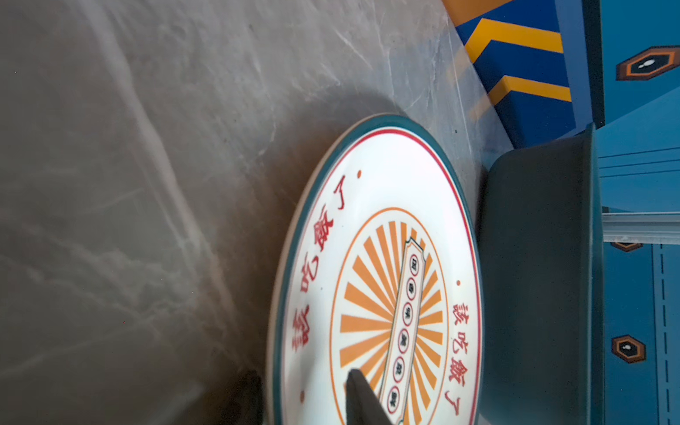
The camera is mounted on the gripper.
### How far back from the lens is the spot at pixel (547, 310), in inches? Format: JSON
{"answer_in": 8.4}

### What depth does the camera see the sunburst plate at (389, 191) at, in inches? Format: JSON
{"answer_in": 6.0}

### Give the depth of the spot at pixel (155, 252) relative to the camera. [inches] Format: JSON
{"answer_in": 2.8}

### Let me know the depth of the spot at pixel (461, 243). [inches] Format: JSON
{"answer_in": 8.0}

